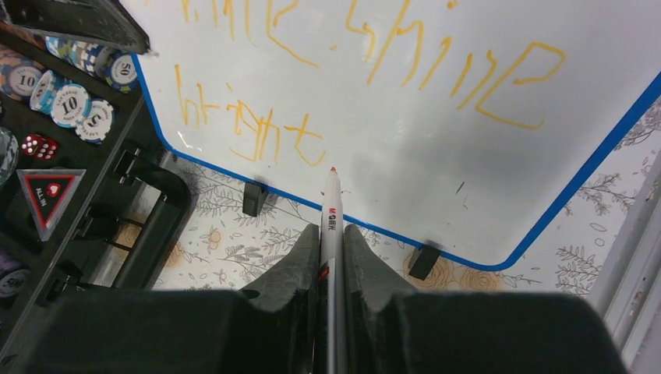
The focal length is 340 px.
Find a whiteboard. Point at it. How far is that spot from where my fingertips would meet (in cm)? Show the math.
Where the fingertips would meet: at (331, 232), depth: about 14.9 cm
Whiteboard: at (464, 101), depth: about 16.8 cm
Ahead = object depth - fingertip depth = 16.8 - 14.9 = 1.9 cm
Right of the fingertips: about 6.6 cm
Down from the fingertips: about -6.3 cm
Total distance = sqrt(ahead^2 + right^2 + down^2) = sqrt(1.9^2 + 6.6^2 + (-6.3)^2) = 9.3 cm
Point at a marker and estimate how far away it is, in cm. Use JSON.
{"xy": [331, 334], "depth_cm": 9.3}
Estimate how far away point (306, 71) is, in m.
0.194
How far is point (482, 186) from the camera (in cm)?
19.7
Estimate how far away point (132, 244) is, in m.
0.310
